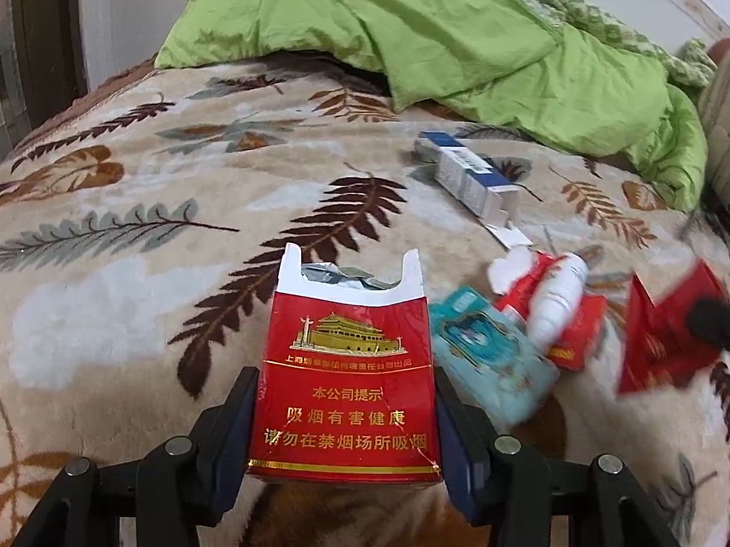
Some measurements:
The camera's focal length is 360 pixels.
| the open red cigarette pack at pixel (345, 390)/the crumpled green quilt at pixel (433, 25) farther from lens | crumpled green quilt |
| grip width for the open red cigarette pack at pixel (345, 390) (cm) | 5.4 |
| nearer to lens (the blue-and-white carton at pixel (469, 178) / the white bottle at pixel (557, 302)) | white bottle |
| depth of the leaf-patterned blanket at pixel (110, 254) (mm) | 202 |
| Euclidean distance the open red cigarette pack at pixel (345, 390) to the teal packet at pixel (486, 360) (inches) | 3.4 |
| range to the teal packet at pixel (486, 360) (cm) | 15.9 |
